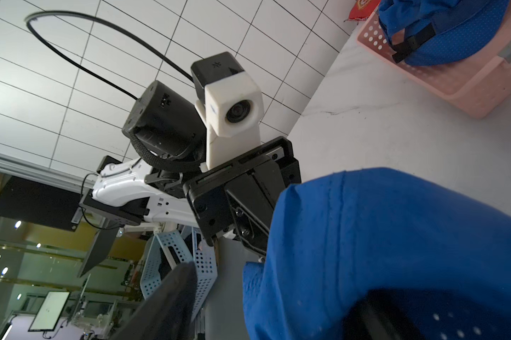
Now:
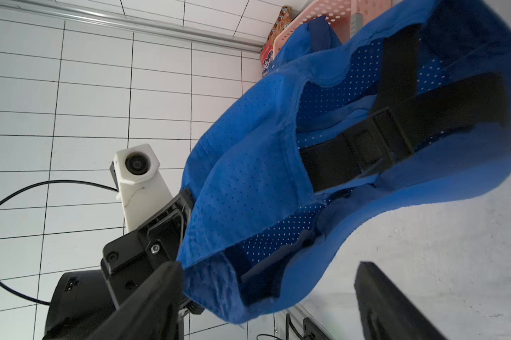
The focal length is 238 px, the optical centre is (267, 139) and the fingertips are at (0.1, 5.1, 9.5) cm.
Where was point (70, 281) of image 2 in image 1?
[164, 96]
